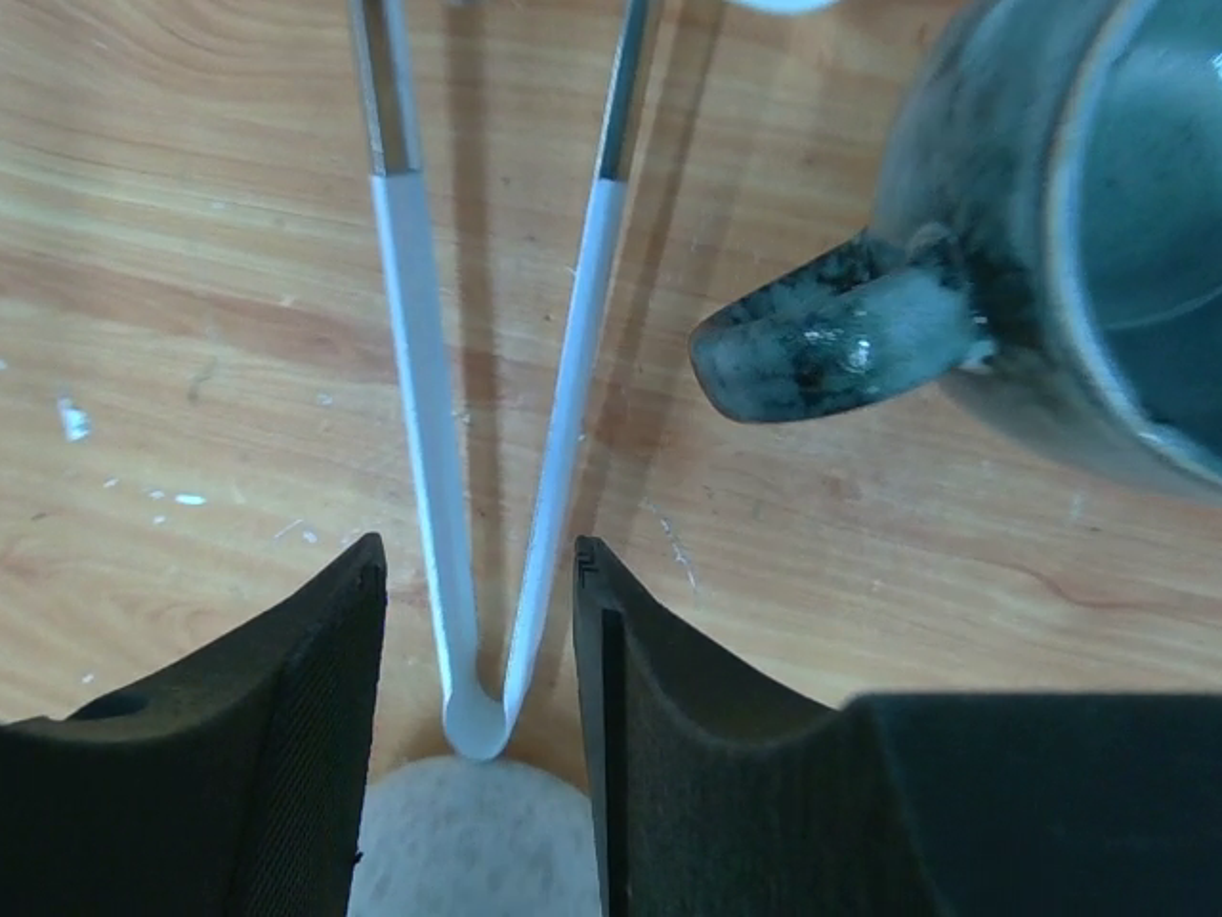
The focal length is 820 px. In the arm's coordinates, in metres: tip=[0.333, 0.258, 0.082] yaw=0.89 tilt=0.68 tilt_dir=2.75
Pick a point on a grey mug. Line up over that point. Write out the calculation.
Grey mug: at (1127, 161)
Where the gripper would land: (548, 476)
Error right in the image: about 0.117 m
Error up in the image: about 0.073 m
Image right, in the arm's axes = (cos(yaw), sin(yaw)) = (cos(0.89), sin(0.89)) = (0.629, 0.777)
Image up, in the arm's axes = (-sin(yaw), cos(yaw)) = (-0.777, 0.629)
Move = error right * image right + error up * image up = 0.117 * (0.629, 0.777) + 0.073 * (-0.777, 0.629) = (0.017, 0.137) m
Target = tip + move = (0.333, 0.258) + (0.017, 0.137) = (0.350, 0.395) m
Distance to move = sqrt(0.017^2 + 0.137^2) = 0.138 m
Lined up already (within 0.02 m)? 0.138 >= 0.02, so no
